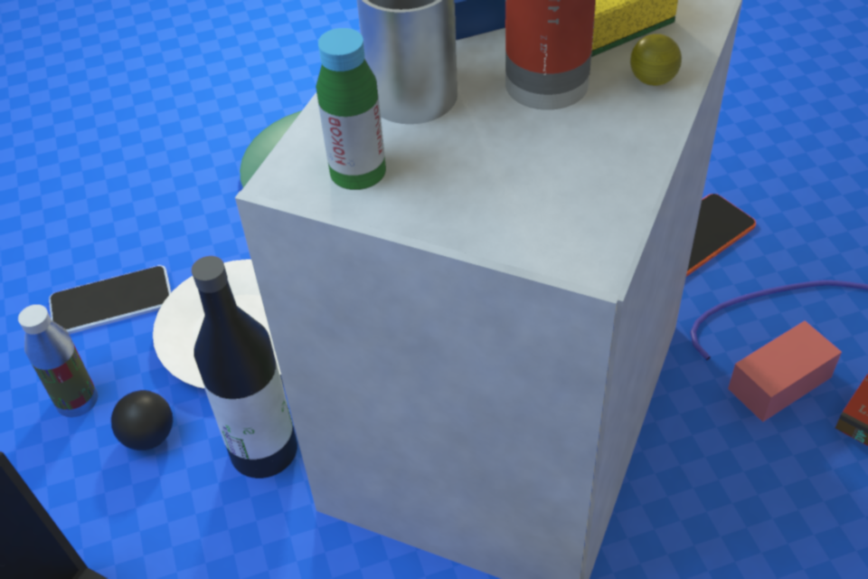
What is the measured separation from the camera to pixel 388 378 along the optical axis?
868mm

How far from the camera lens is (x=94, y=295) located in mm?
1325

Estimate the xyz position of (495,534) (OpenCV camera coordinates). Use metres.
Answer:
(0.059, 0.231, 0.994)

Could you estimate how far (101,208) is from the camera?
144.0 centimetres

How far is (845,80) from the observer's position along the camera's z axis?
60.90 inches

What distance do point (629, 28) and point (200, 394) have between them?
0.658m

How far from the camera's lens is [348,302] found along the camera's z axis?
31.93 inches

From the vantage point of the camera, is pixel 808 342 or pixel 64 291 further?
pixel 64 291

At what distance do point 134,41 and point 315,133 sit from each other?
100.0cm

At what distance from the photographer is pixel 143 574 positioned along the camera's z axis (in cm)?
108.0

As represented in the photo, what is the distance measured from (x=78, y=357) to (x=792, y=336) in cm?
80.1

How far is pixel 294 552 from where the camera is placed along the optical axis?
108.9cm

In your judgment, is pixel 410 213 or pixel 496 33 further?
pixel 496 33

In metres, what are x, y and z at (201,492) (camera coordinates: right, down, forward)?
(-0.252, 0.220, 1.140)

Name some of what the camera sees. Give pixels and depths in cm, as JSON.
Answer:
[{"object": "bottle", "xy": [349, 111], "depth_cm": 71.6}]

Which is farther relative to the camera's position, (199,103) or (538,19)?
(199,103)

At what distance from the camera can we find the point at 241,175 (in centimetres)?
144.0

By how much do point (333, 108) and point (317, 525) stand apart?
1.782ft
